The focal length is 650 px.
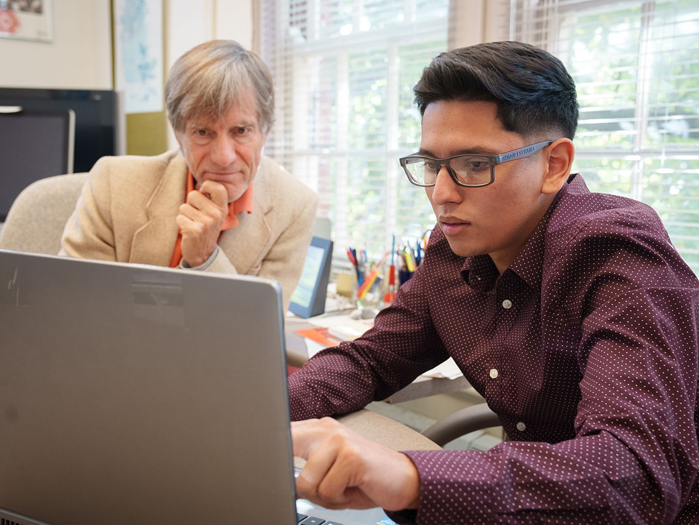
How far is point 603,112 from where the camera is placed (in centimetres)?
192

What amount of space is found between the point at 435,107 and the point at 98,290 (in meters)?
0.64

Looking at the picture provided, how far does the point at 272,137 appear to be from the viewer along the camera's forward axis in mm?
3092

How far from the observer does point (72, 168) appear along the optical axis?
10.1 ft

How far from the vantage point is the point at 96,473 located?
0.63 metres

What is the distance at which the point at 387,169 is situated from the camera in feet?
8.47

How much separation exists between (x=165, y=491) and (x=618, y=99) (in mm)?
1728

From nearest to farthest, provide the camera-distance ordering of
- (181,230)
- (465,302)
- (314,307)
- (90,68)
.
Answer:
(465,302), (181,230), (314,307), (90,68)

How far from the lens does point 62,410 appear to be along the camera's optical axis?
626 millimetres

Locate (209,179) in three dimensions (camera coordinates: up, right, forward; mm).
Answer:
(207, -349, 1616)

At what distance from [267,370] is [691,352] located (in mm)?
527

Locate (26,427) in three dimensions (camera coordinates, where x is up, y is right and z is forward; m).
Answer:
(-0.17, -0.33, 0.66)

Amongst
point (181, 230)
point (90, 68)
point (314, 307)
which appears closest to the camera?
point (181, 230)

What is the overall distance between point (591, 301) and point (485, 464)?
1.08 feet

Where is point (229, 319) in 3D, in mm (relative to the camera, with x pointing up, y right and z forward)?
(-46, -96, 518)

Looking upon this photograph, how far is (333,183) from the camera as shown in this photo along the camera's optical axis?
113 inches

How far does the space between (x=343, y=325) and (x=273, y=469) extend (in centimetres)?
127

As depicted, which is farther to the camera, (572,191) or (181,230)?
(181,230)

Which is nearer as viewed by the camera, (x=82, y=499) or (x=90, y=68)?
(x=82, y=499)

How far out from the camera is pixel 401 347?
1178mm

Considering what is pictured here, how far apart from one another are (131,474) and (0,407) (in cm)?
18

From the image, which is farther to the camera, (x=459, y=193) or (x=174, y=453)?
(x=459, y=193)

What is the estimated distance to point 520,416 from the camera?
1.05 meters
